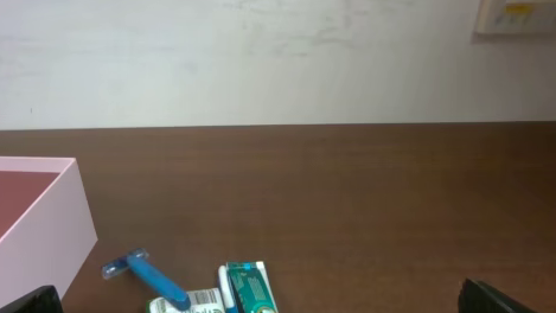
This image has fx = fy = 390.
distance camera point (342, 199)
a) 17.4 inches
b) 37.1 inches
c) 79.1 inches
a)
which of point (125, 173) and point (18, 199) does the camera see from farther away
a) point (125, 173)
b) point (18, 199)
a)
Depth-wise, how much farther is point (487, 82) than point (238, 228)?
a) 5.7 inches
b) 9.4 inches
c) 3.5 inches
b)
How far is point (342, 199) located from point (125, 173)?
a) 17.9 inches
b) 10.7 inches
b)
How much distance separates the camera from point (193, 89)?
a) 43.1 inches
b) 7.0 inches
c) 12.8 inches
d) 23.5 inches
d)
How far off is point (275, 63) from whoever took this picture?
a) 10.7 inches
b) 15.8 inches
c) 23.2 inches
d) 7.3 inches
c)
